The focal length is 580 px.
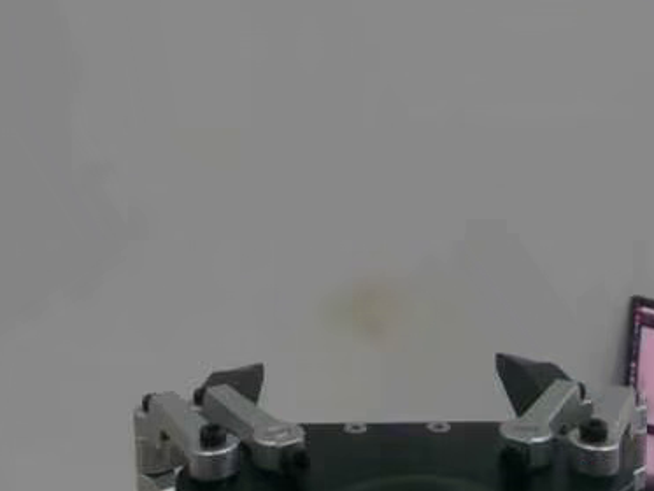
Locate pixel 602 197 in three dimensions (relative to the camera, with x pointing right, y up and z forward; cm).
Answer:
(36.3, 6.3, 74.0)

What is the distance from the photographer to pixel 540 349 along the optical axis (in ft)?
2.362

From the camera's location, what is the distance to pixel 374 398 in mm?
696

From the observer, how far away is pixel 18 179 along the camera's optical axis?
26.87 inches

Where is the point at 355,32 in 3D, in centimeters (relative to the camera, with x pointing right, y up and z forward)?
(3.6, 26.5, 71.3)

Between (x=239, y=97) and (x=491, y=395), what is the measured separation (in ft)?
1.568

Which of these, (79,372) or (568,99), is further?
(568,99)

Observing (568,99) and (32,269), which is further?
(568,99)

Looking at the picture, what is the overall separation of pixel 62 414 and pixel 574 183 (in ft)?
2.227

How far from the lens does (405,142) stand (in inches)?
28.11

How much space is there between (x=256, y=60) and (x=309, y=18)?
85 mm

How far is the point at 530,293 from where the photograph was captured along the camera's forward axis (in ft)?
2.372

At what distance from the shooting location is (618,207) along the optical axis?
0.742 metres

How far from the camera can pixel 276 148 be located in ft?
2.287

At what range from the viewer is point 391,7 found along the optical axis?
2.361 feet

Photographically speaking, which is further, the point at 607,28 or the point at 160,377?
the point at 607,28

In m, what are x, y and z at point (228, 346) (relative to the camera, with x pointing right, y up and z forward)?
(-0.113, -0.117, 0.681)

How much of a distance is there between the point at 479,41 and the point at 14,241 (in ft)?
2.002

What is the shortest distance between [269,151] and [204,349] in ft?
0.802

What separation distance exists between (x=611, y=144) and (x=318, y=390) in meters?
0.497

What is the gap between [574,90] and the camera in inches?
29.23
